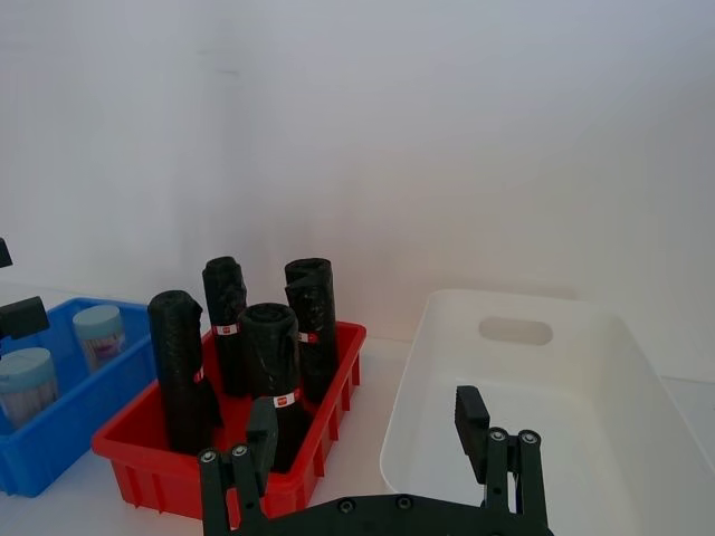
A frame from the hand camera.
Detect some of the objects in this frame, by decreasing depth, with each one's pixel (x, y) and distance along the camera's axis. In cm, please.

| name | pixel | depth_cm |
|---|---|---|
| clear jar | [99, 331] | 50.4 |
| black garbage bag roll | [226, 293] | 45.0 |
| black garbage bag roll | [308, 290] | 42.7 |
| clear jar | [28, 382] | 42.1 |
| black garbage bag roll | [189, 400] | 38.9 |
| white plastic bin | [619, 457] | 38.2 |
| blue plastic basket | [32, 456] | 36.9 |
| red plastic basket | [148, 474] | 34.6 |
| black garbage bag roll | [269, 331] | 33.4 |

